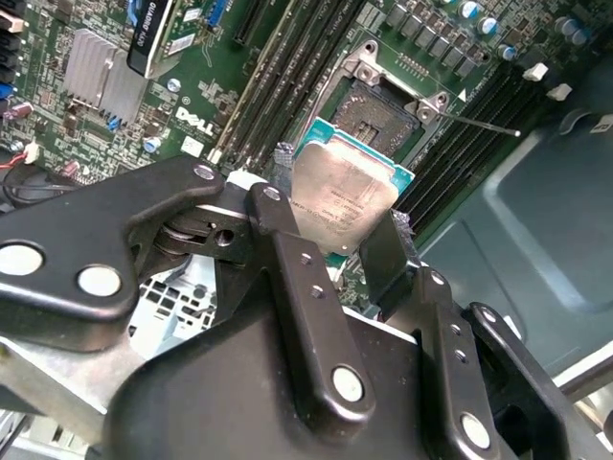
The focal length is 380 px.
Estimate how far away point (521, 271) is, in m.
0.204
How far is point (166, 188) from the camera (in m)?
0.089
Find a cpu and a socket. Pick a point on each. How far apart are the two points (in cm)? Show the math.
Cpu: at (343, 195), depth ≈ 14.5 cm
Socket: at (378, 108), depth ≈ 24.1 cm
Offset across the image ≈ 7.1 cm
Depth offset = 24.1 - 14.5 = 9.6 cm
Total distance = √(offset across the image² + depth offset²) = √(7.1² + 9.6²) = 11.9 cm
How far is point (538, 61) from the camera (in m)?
0.211
